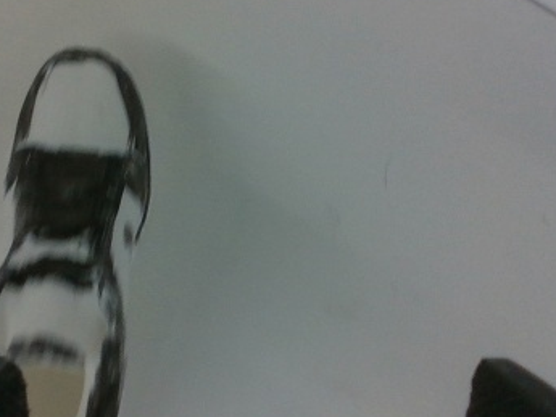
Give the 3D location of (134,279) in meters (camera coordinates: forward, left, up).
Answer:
(0.293, 0.058, -0.029)

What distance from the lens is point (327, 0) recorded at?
0.33 m

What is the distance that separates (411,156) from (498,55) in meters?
0.06

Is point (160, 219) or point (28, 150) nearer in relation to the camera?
point (28, 150)

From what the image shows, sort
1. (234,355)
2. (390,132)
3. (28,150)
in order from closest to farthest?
(28,150) < (234,355) < (390,132)

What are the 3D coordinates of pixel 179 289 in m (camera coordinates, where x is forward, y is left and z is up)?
(0.296, 0.040, -0.033)

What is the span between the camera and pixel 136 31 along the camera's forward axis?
12.16 inches

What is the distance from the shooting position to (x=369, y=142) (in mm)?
321

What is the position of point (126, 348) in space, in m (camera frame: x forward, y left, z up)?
(0.287, 0.060, -0.056)

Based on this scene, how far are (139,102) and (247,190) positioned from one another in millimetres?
59

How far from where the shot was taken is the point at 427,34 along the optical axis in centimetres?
33.4

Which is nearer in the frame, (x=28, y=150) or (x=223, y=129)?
(x=28, y=150)

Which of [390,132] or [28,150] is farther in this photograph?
[390,132]

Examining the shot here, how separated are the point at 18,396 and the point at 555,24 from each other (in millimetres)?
309

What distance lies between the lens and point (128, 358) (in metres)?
0.29

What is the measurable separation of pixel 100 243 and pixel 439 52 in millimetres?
185

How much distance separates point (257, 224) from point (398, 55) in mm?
99

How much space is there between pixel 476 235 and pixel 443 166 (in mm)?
33

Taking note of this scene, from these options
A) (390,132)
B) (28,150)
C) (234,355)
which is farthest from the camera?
(390,132)

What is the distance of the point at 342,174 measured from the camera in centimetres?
31.6

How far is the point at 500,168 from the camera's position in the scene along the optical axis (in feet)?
1.08

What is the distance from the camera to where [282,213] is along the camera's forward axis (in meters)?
0.31

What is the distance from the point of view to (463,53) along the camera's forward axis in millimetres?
335
